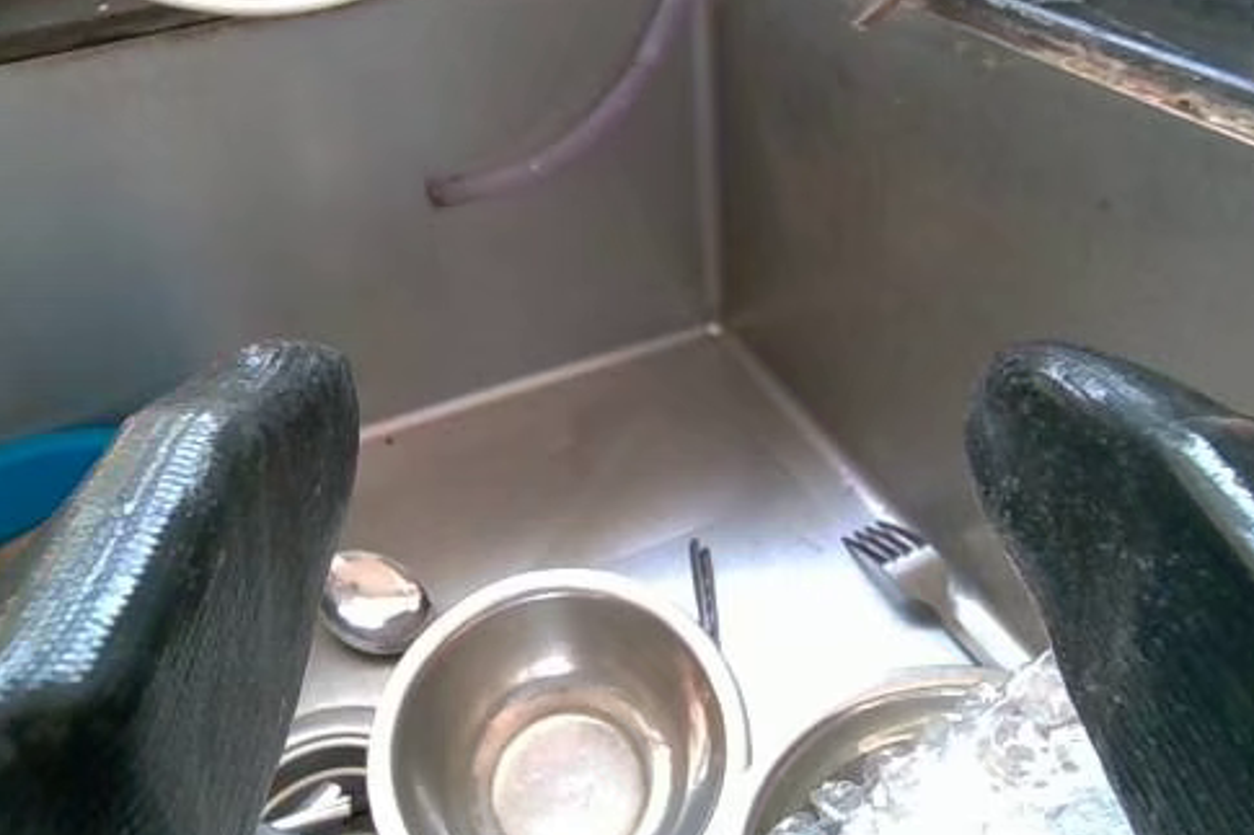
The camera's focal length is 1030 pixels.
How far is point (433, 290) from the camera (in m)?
0.513
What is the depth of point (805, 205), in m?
0.447
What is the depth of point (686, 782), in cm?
35.7
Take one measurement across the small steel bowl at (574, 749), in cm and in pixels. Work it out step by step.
Actual size ≈ 12.5 cm
Endpoints: (371, 749), (745, 749)
Size in pixels = 745 - 371 = 374 px
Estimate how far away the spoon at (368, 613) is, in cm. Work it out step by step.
Actual size ≈ 4.0 cm
Endpoints: (352, 647), (395, 561)
Size in pixels = √((395 - 352)² + (647 - 561)²) = 96 px
Distance from the camera = focal length × actual size / size in pixels = 1030 × 4.0 / 96 = 42.9 cm
